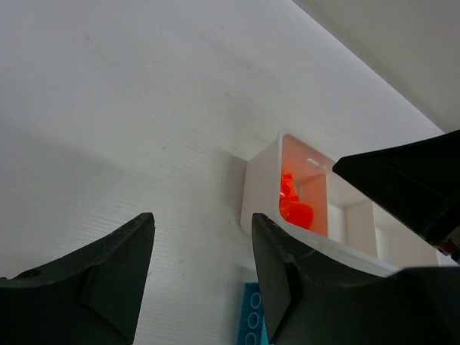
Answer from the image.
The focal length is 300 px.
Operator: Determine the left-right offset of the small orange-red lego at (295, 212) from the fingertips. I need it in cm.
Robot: Around 8.3 cm to the right.
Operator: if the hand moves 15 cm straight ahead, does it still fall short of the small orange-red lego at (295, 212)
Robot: No.
